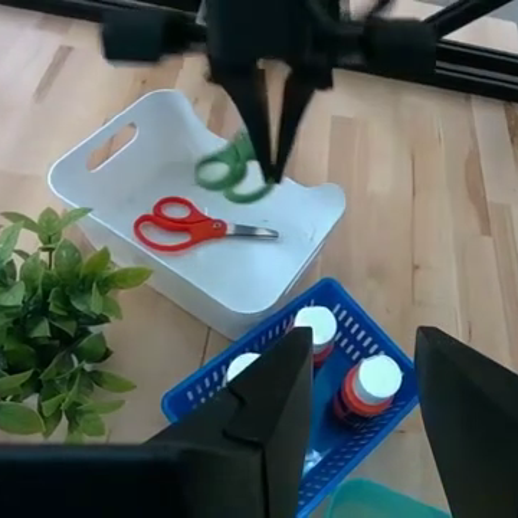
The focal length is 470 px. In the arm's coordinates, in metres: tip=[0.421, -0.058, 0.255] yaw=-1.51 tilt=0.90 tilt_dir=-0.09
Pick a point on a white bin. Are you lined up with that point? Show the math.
White bin: at (135, 150)
Where the gripper would land if lowered straight down: (273, 475)
Gap right in the image ≈ -0.136 m
Gap up in the image ≈ 0.250 m
Image right, in the arm's axes = (cos(yaw), sin(yaw)) = (cos(-1.51), sin(-1.51)) = (0.061, -0.998)
Image up, in the arm's axes = (-sin(yaw), cos(yaw)) = (0.998, 0.061)
Move = gap right × image right + gap up × image up = -0.136 × (0.061, -0.998) + 0.250 × (0.998, 0.061) = (0.241, 0.151) m
Goal = tip + move = (0.421, -0.058) + (0.241, 0.151) = (0.662, 0.093) m
Distance to move = √(0.241² + 0.151²) = 0.284 m
Lined up (within 0.02 m)? 0.284 ≥ 0.02, so no
